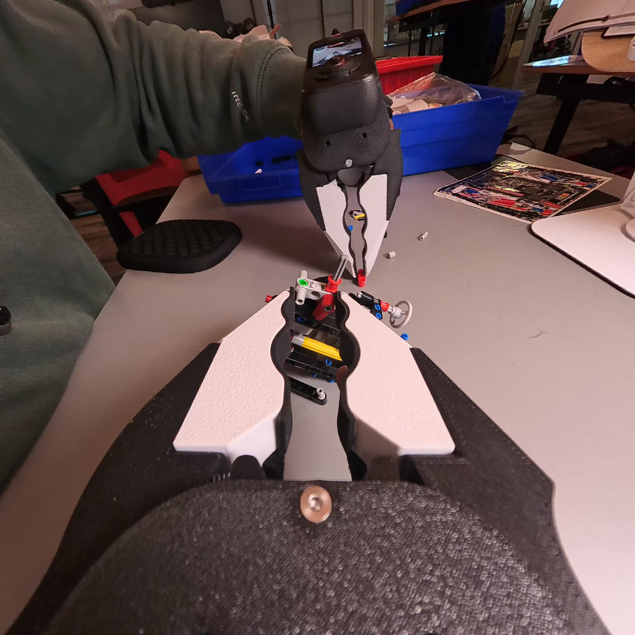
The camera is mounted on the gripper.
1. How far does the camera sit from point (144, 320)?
Approximately 30.4 centimeters
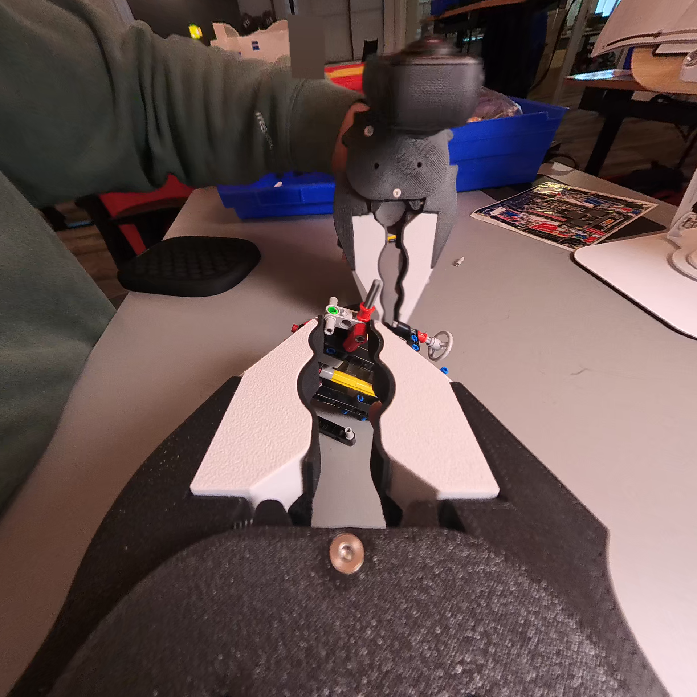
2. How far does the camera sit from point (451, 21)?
Approximately 269.0 centimeters
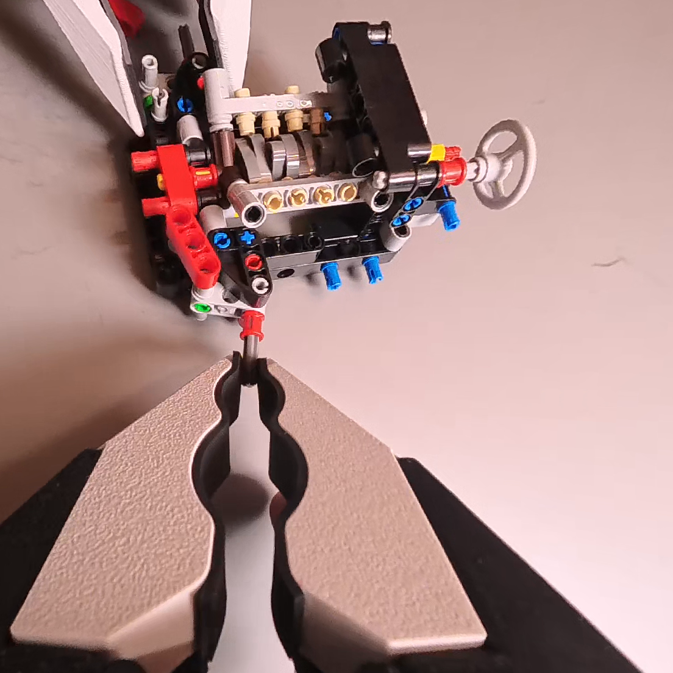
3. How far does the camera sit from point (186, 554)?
Approximately 6.8 centimeters
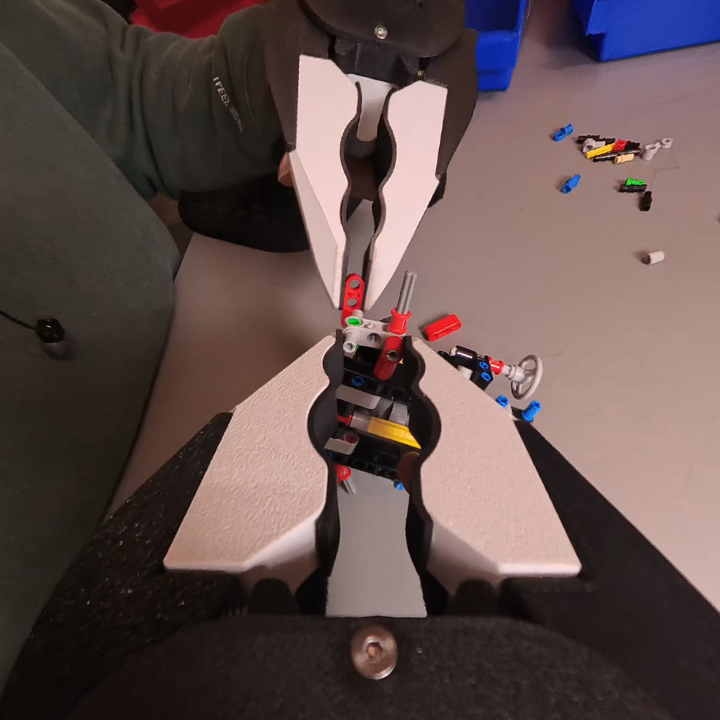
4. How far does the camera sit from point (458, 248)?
Approximately 29.6 centimeters
